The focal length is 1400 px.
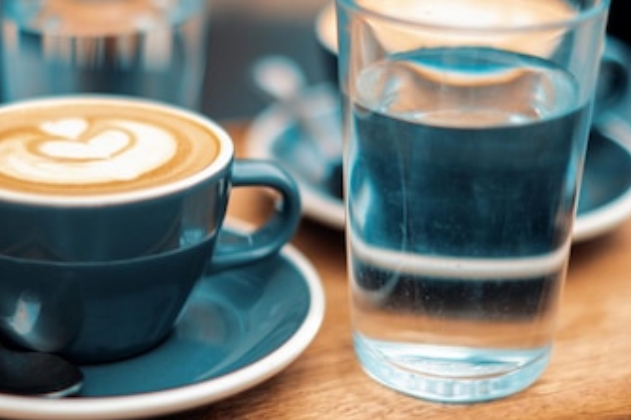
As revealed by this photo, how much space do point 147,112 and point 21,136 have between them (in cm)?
6

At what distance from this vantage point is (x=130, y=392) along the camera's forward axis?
0.54 m

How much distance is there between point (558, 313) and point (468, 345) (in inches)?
3.3

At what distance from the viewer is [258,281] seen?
0.63 m

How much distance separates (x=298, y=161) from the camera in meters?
0.80

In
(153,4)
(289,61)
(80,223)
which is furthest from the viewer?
(289,61)

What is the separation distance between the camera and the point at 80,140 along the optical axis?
0.58 meters

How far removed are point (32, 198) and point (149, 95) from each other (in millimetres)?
249

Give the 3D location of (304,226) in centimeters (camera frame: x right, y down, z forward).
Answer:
(-1, 1, 74)

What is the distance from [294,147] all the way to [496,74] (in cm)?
30

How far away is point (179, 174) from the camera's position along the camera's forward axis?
56 centimetres

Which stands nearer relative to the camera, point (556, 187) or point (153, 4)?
point (556, 187)

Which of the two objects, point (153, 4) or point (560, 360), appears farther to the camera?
point (153, 4)

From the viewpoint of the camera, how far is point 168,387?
545 mm

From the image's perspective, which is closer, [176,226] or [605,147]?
[176,226]

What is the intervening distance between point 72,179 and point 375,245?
0.12 meters

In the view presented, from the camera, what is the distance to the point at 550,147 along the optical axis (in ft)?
1.74

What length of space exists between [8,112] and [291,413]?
18 centimetres

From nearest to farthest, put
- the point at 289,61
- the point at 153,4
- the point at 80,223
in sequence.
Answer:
the point at 80,223 → the point at 153,4 → the point at 289,61

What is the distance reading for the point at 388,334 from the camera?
57 cm

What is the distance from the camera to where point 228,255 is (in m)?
0.61

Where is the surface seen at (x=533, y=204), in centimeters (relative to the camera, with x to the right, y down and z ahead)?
(8, 0, 54)

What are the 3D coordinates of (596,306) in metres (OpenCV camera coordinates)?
(0.13, 0.04, 0.66)
